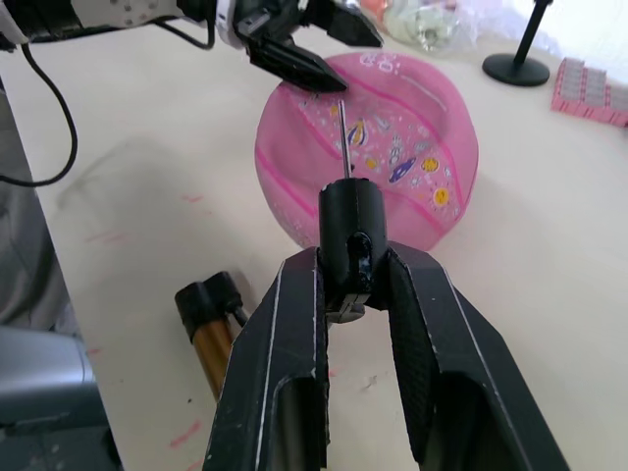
Q: depth from camera for point (x=86, y=17)
Answer in cm.
A: Roughly 27.7 centimetres from the viewpoint.
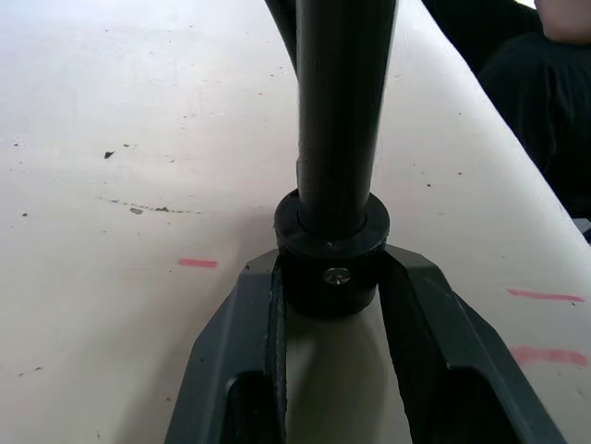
Q: depth from camera for the collar located at (x=331, y=248)
Answer in cm.
A: Roughly 8.0 centimetres from the viewpoint.
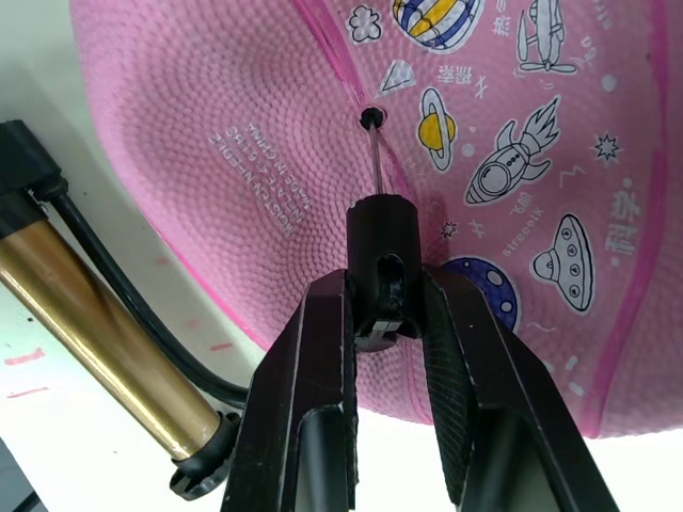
Q: depth from camera for the black fitting located at (x=379, y=268)
Answer in cm.
A: Roughly 9.1 centimetres from the viewpoint.
